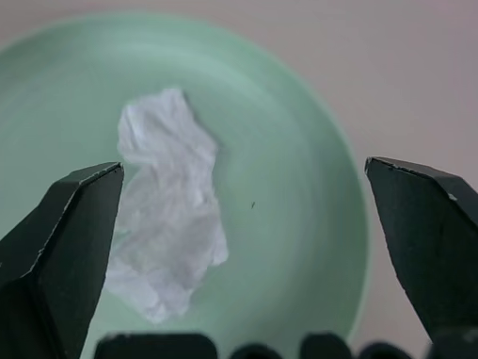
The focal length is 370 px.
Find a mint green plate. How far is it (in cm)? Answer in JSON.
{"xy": [32, 117], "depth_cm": 18.1}
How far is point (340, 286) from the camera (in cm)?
16.6
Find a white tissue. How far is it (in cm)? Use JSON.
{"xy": [167, 222], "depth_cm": 16.0}
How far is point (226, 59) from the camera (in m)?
0.214
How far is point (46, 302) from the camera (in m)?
0.061
